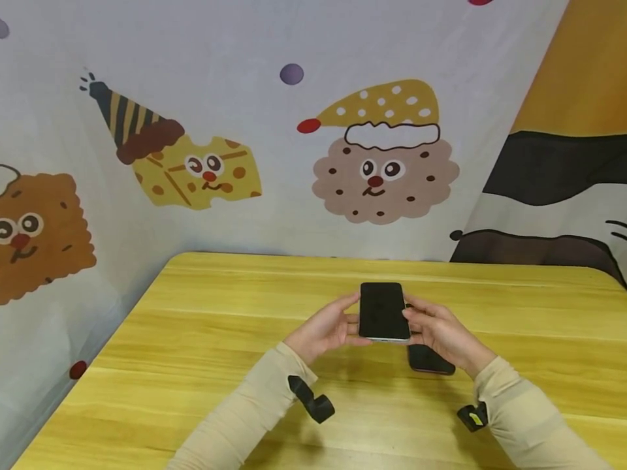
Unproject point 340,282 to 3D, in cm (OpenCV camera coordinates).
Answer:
(6.0, 11.8, 68.4)

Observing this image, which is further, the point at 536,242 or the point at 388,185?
the point at 536,242

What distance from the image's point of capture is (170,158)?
0.625 meters

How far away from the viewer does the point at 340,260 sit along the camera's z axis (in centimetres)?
76.1

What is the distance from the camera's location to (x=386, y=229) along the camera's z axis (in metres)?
0.692

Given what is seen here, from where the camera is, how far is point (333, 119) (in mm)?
519

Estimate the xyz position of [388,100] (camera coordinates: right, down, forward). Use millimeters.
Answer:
(119, -237, 493)

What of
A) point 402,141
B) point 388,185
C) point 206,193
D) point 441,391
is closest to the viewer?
point 441,391

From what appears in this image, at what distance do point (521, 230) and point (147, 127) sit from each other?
796mm

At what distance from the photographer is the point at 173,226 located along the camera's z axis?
75.5cm

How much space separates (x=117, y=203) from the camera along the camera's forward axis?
0.580 metres

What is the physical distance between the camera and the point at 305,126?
531 millimetres

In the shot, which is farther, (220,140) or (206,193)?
(206,193)

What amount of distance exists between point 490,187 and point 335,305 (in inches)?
15.98

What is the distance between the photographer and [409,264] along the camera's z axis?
74.6 cm

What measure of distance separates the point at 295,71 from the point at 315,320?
41.4 centimetres

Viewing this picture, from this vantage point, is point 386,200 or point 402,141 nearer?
point 402,141

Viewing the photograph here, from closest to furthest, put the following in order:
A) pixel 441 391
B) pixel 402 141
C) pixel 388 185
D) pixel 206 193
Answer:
pixel 441 391 → pixel 402 141 → pixel 388 185 → pixel 206 193

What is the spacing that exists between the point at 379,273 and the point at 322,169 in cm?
30.1

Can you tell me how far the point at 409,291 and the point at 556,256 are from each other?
363 millimetres

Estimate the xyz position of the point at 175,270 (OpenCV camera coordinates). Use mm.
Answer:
(-330, 93, 718)

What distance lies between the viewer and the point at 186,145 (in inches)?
23.64

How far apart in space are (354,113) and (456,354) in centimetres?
42.4
